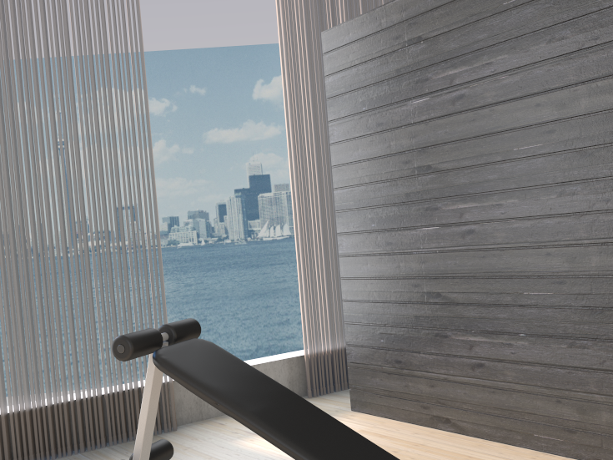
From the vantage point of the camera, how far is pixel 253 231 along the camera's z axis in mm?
33319

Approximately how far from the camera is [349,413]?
13.5ft

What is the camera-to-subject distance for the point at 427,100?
11.9 feet

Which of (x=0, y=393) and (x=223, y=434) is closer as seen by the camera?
(x=0, y=393)

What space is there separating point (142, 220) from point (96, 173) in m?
0.35

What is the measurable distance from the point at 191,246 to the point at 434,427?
2982 cm

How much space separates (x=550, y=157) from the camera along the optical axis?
10.2 ft

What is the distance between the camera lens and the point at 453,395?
141 inches

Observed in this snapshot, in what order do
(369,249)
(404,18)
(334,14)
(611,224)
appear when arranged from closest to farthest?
(611,224) < (404,18) < (369,249) < (334,14)

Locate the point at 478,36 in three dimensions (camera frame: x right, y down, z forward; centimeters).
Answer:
(76, -85, 336)

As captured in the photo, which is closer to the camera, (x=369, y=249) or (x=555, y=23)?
(x=555, y=23)

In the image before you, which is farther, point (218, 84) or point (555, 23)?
point (218, 84)

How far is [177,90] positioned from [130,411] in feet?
99.5

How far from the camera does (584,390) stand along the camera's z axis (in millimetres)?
3026

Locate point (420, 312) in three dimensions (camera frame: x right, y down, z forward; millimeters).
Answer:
(571, 415, 3721)

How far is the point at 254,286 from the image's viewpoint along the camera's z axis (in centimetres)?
3329

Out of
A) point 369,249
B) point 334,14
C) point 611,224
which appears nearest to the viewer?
point 611,224

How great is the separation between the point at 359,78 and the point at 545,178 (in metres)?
1.26

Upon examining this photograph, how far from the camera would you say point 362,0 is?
5.05 meters

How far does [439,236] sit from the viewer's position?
3.60 metres

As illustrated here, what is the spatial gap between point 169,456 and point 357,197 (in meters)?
1.88

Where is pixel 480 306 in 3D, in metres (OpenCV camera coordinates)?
(0.80, 0.35, 3.42)

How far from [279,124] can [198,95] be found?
383 centimetres
